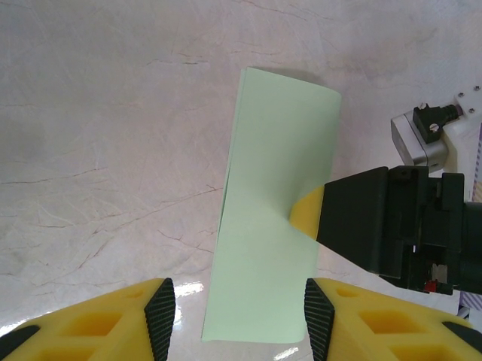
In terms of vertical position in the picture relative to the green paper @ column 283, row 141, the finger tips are further down.
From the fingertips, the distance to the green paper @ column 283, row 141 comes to 15.8 cm.
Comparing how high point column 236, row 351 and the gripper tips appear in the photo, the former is lower.
